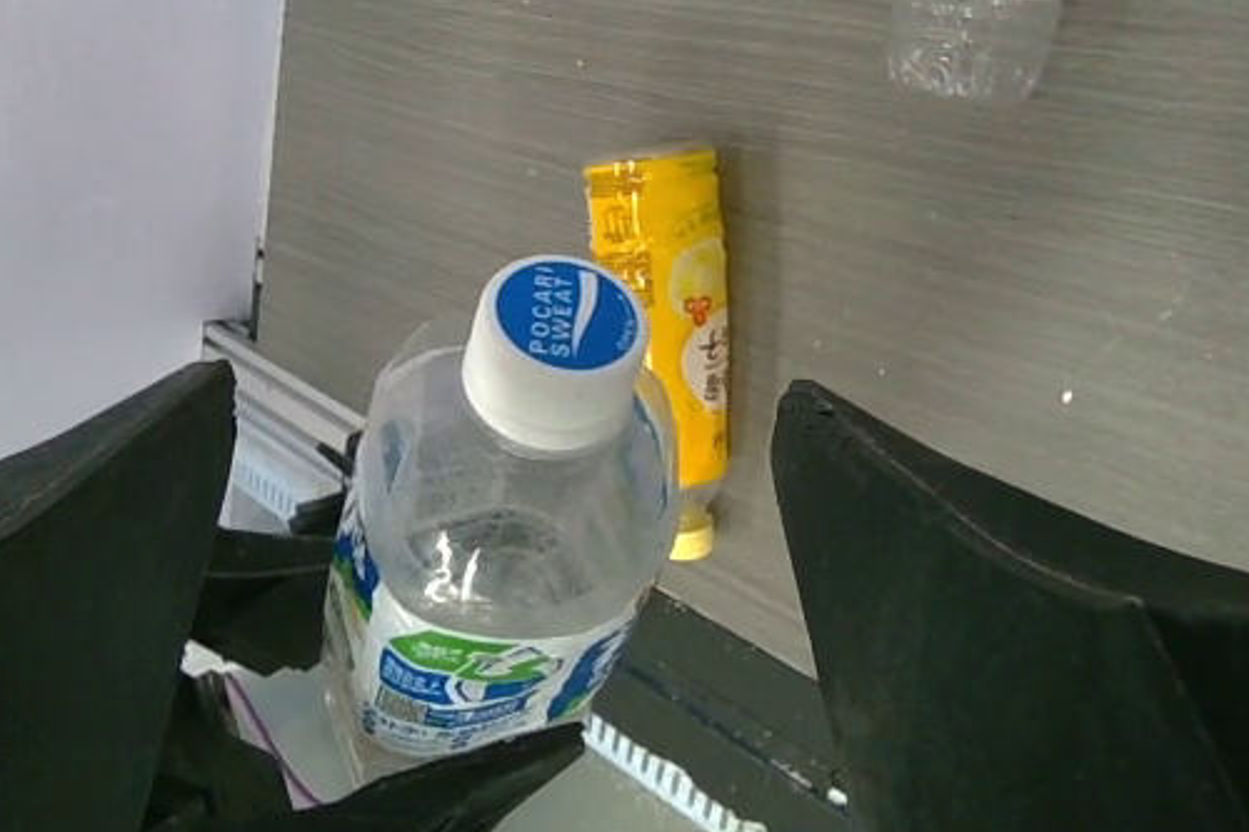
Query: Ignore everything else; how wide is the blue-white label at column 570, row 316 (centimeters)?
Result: about 2.4 cm
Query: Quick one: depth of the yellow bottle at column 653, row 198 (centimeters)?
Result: about 47.0 cm
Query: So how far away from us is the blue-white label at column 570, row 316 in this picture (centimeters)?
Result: about 16.7 cm
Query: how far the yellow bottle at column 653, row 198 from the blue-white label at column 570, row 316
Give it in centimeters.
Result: about 31.2 cm
